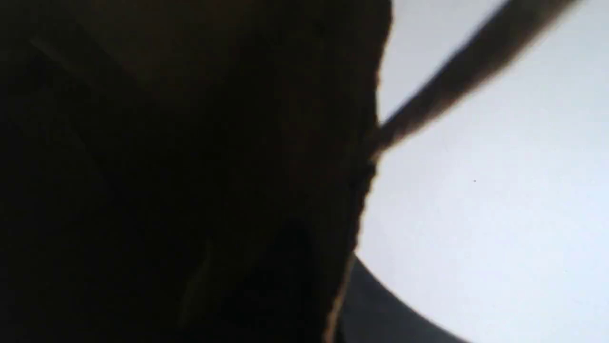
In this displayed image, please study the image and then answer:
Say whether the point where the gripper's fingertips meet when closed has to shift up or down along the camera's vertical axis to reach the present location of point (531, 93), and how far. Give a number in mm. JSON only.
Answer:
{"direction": "up", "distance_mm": 58}

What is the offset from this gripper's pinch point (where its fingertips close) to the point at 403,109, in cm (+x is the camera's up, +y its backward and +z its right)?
(5.0, -12.8, 5.4)

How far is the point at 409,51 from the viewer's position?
9.65 inches

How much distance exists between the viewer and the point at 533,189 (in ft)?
0.779

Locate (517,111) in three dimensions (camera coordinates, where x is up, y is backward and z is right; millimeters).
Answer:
(19, -236, 113)

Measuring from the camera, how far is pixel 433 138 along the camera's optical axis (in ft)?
0.811

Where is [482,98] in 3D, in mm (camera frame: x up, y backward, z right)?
(26, -240, 96)

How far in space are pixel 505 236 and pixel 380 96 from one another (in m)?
0.104

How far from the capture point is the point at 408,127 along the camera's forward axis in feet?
0.818

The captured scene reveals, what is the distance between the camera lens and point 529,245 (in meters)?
0.240

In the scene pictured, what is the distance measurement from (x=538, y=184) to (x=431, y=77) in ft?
0.267

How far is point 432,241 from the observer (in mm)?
251

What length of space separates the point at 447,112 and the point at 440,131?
0.011m

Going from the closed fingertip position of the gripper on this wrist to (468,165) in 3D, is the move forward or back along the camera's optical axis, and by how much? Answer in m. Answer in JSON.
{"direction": "forward", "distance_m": 0.123}

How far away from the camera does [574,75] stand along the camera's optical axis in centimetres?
22.9

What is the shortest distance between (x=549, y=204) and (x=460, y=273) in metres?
0.061

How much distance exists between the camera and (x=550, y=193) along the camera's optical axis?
236 millimetres

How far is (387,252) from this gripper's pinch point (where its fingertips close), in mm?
148

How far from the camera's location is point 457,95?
0.793 ft

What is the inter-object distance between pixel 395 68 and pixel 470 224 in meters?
0.098

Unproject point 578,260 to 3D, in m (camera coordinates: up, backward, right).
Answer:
(-0.062, -0.235, 0.145)

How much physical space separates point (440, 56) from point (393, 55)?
25 millimetres
